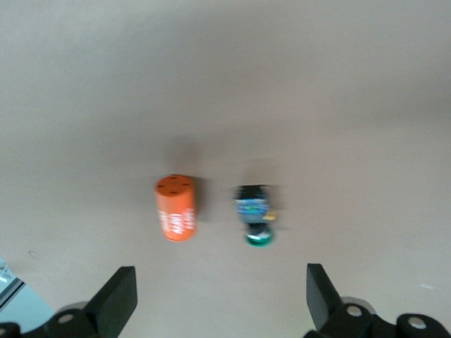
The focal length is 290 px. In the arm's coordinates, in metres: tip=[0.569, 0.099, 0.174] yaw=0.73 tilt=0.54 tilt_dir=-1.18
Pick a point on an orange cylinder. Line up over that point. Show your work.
Orange cylinder: pixel (175, 189)
Spot straight below the gripper: (263, 124)
Error right in the picture: about -0.103 m
Error up in the picture: about -0.081 m
Picture right, in the arm's axes = (cos(yaw), sin(yaw)) = (cos(0.73), sin(0.73)) = (0.745, 0.667)
Picture up, in the arm's axes = (-sin(yaw), cos(yaw)) = (-0.667, 0.745)
Move = error right * picture right + error up * picture up = -0.103 * (0.745, 0.667) + (-0.081) * (-0.667, 0.745) = (-0.023, -0.129) m
Goal = tip + move = (0.569, 0.099) + (-0.023, -0.129) = (0.546, -0.030) m
Length of the move = sqrt((-0.023)^2 + (-0.129)^2) = 0.131 m
Lined up before the move (within 0.02 m)? 0.131 >= 0.02, so no
